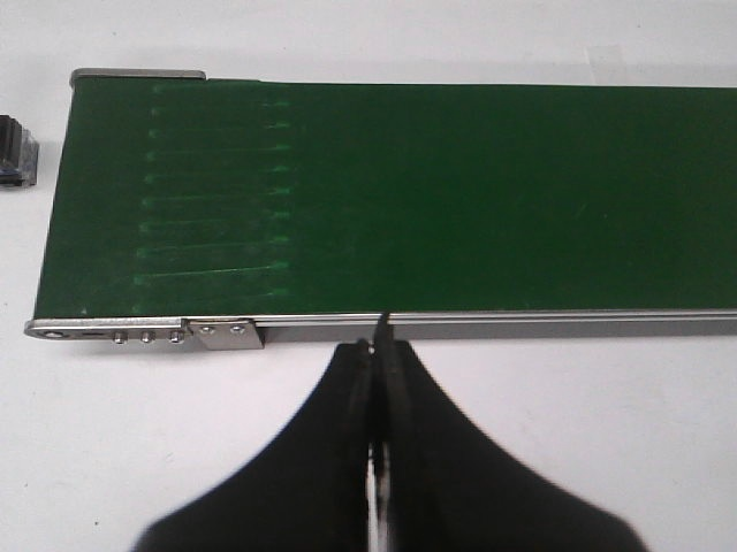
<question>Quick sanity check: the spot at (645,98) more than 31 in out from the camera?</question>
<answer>No</answer>
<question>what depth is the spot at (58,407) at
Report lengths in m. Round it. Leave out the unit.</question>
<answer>0.34</answer>
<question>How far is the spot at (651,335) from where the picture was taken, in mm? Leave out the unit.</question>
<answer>382</answer>
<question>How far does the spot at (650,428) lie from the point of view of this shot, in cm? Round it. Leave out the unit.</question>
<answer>36</answer>
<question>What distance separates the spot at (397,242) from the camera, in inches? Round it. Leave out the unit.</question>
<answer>12</answer>
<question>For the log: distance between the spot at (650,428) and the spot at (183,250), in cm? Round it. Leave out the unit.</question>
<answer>30</answer>
